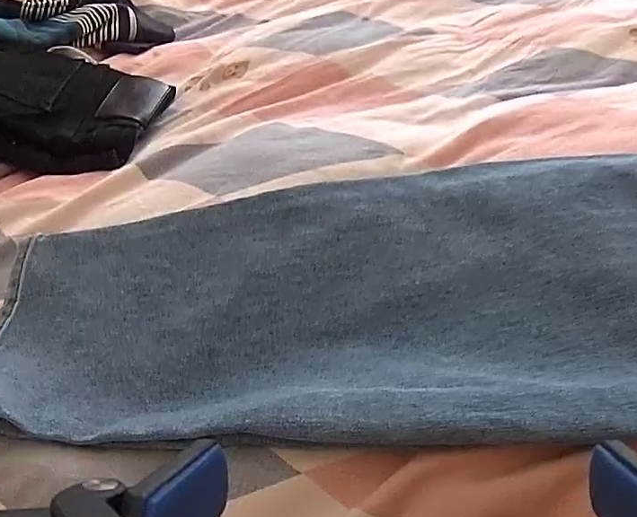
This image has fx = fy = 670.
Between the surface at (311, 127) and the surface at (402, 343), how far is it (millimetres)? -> 272 mm
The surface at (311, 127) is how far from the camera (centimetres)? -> 55 cm
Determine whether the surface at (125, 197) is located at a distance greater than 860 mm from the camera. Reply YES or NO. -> NO
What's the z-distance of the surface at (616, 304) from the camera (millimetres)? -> 310 mm
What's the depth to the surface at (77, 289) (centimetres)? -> 43 cm
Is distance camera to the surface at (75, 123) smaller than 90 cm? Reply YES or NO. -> YES
